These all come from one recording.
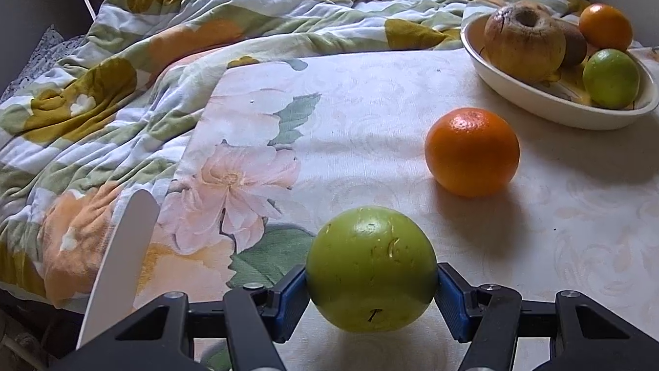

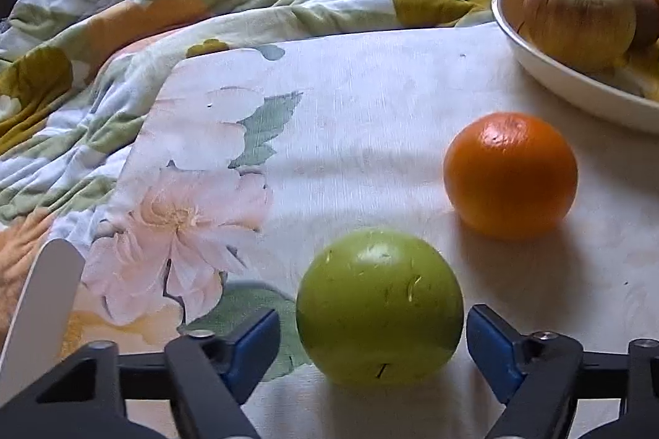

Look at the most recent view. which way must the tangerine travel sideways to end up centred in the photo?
Left.
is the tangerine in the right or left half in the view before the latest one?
Right.
